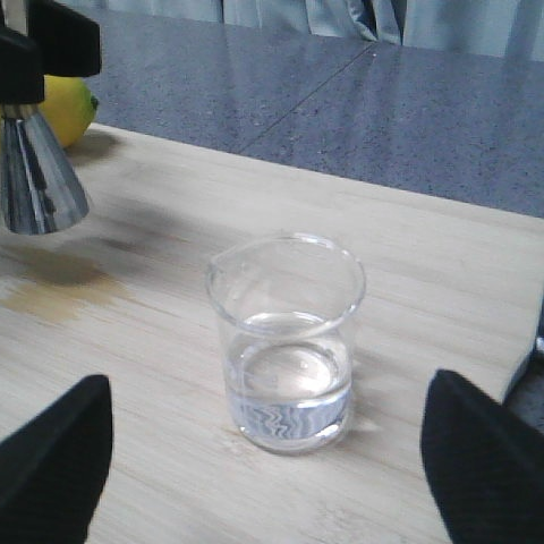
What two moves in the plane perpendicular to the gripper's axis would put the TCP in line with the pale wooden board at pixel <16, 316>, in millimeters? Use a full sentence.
The alignment correction needed for the pale wooden board at pixel <16, 316> in the end effector's frame is 112 mm to the left and 37 mm down.
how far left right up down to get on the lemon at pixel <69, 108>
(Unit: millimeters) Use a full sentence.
The gripper is lined up with the lemon at pixel <69, 108> once it moves 125 mm to the left and 37 mm up.
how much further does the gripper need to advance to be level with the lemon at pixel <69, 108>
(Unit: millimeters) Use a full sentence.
Along where the gripper points, the separation between its tips and the lemon at pixel <69, 108> is 260 mm.
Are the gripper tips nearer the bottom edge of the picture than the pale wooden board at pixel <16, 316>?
Yes.
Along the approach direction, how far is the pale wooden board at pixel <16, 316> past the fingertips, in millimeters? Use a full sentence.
The axial distance from the jaws to the pale wooden board at pixel <16, 316> is 121 mm.
